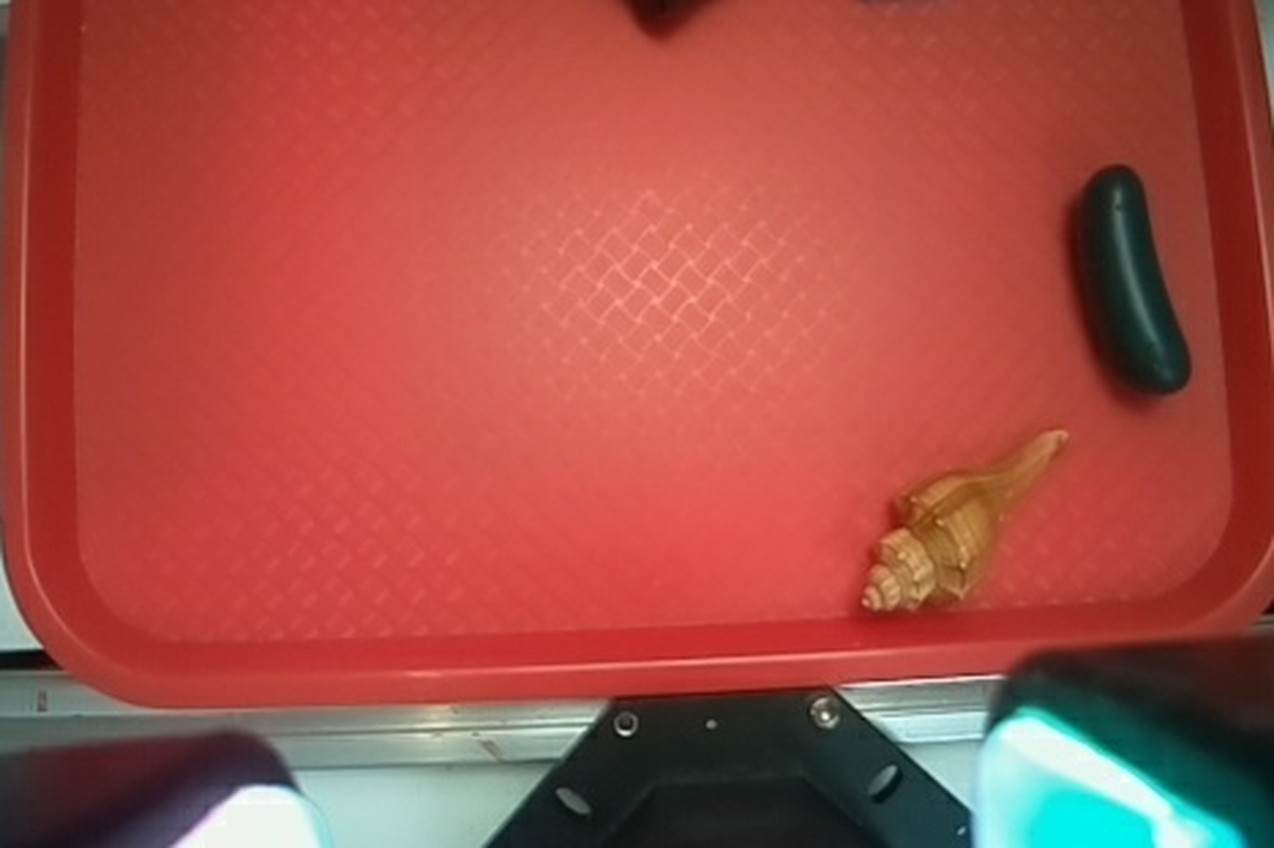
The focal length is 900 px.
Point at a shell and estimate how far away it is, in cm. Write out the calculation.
Location: (958, 530)
Edges: (912, 488), (996, 539)
Apparent span = √((996 − 912)² + (539 − 488)²) = 98 px
Real span ≈ 2.8 cm
Depth = focal length × real span ÷ apparent span = 900 × 2.8 ÷ 98 = 25.7 cm
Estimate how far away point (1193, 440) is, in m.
0.29
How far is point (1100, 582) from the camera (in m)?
0.28
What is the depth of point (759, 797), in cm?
24.4
